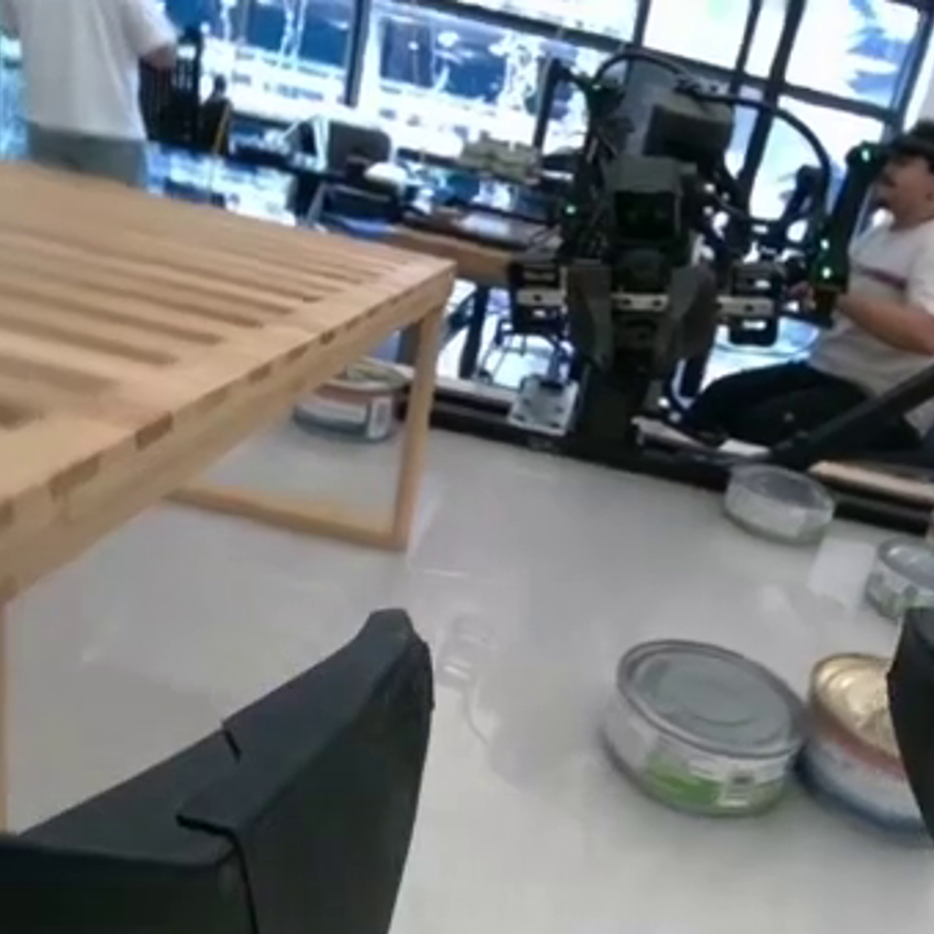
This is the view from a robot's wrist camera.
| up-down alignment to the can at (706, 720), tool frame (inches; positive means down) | +5.6 |
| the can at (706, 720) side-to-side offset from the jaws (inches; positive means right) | +1.6 |
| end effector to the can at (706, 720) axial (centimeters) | 20.0 |
